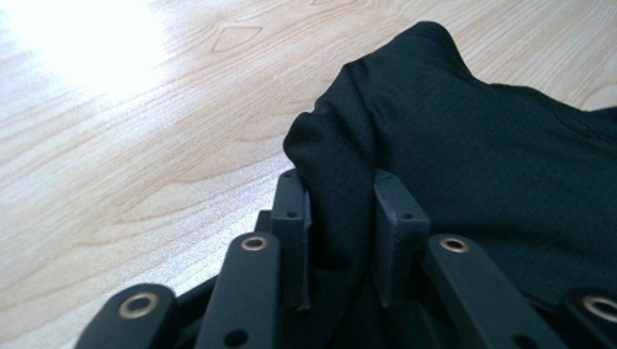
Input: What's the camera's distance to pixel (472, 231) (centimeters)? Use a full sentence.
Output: From the lens, pixel (472, 231) is about 9.7 cm away.
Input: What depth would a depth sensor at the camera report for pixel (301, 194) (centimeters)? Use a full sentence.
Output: Measured from the camera, pixel (301, 194) is 9.1 cm away.
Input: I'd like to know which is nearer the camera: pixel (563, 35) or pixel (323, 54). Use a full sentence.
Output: In this photo, of pixel (563, 35) and pixel (323, 54), the one closer to the camera is pixel (323, 54).
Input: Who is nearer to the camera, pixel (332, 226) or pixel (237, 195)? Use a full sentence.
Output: In this photo, of pixel (332, 226) and pixel (237, 195), the one closer to the camera is pixel (332, 226).
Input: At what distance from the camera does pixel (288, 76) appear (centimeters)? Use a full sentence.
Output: The camera is separated from pixel (288, 76) by 15.4 cm.
